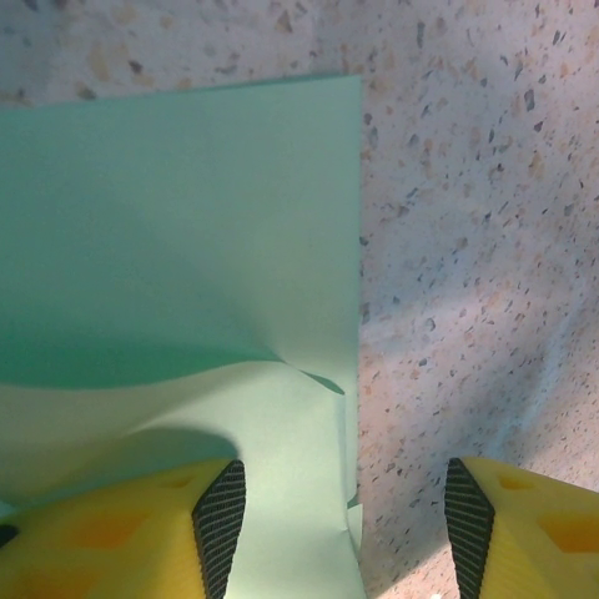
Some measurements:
Q1. How far laterally do the gripper fingers have to travel to be aligned with the paper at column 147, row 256?
A1. 2.6 cm left

Q2. What's the depth of the paper in this frame?
A2. 6.6 cm

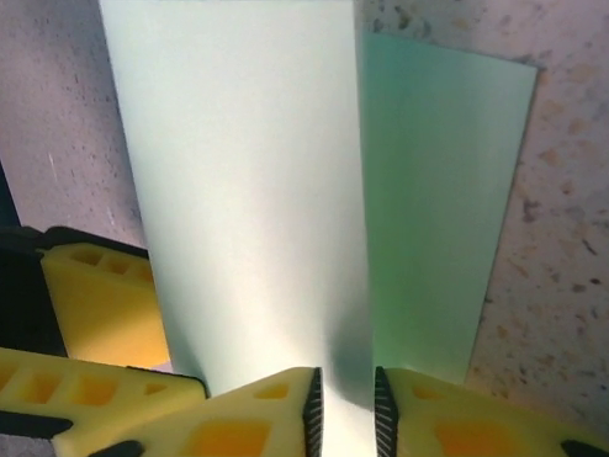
Q3. How far laterally do the gripper fingers have to travel to be aligned with the paper at column 445, row 111?
A3. 1.5 cm right

Q4. What's the depth of the paper at column 445, row 111 in this frame?
A4. 7.5 cm

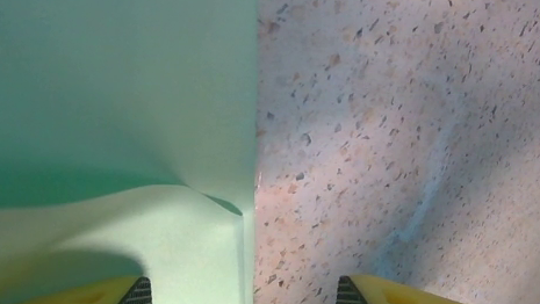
Q5. How far laterally do the gripper fingers have to travel to be aligned with the paper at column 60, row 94?
A5. 2.6 cm left

Q6. What's the depth of the paper in this frame?
A6. 6.6 cm

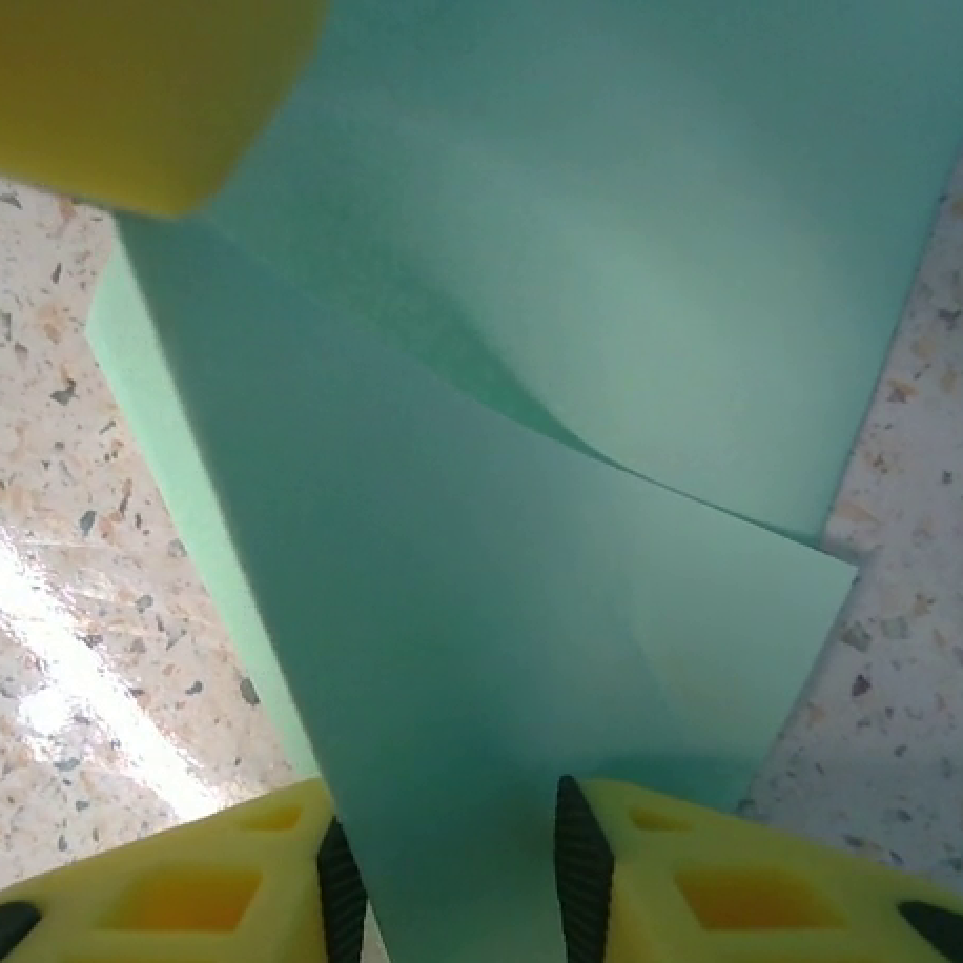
Q7. How far laterally do the gripper fingers have to travel to be aligned with the paper at column 638, row 219?
A7. 2.1 cm right

Q8. What's the depth of the paper at column 638, row 219 in this frame?
A8. 9.9 cm

